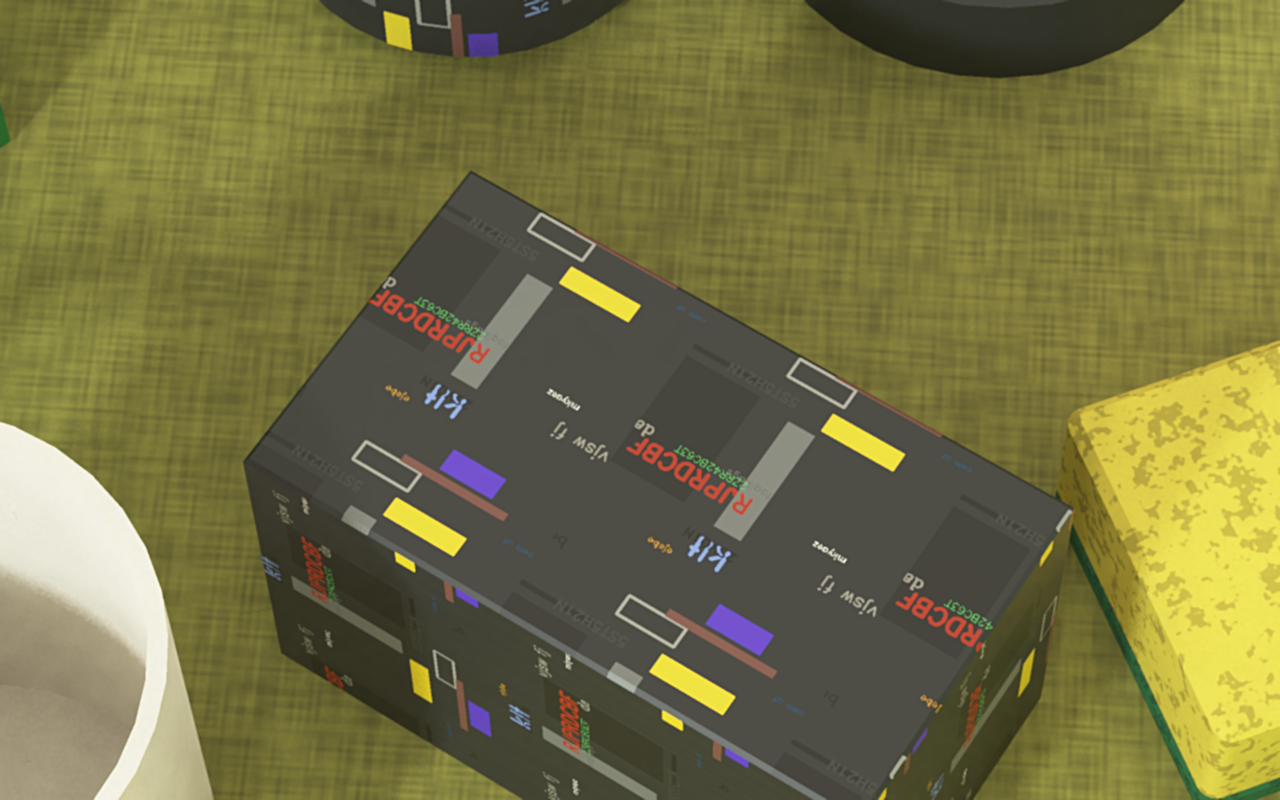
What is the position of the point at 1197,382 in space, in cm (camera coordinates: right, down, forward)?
(9.6, -0.3, 73.0)

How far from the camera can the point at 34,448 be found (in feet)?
2.134

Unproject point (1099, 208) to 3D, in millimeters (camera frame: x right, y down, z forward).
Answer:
(85, -35, 787)

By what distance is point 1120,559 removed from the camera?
72.3 cm

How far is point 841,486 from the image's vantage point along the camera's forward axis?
2.218 feet

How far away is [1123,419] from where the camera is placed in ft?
2.385

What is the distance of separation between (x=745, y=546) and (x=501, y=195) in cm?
7.6

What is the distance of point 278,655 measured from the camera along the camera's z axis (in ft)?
2.444

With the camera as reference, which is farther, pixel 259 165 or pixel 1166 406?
pixel 259 165

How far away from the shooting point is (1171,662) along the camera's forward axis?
0.713 metres

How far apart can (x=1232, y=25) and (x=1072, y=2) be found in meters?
0.041

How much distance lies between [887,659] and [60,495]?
0.429ft

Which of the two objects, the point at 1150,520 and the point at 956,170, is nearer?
the point at 1150,520

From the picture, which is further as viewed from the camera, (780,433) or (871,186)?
(871,186)

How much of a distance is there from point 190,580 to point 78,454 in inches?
1.31

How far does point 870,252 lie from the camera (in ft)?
2.567

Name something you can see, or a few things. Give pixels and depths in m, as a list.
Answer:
- box (642, 539): 0.672 m

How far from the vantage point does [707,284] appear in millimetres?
780
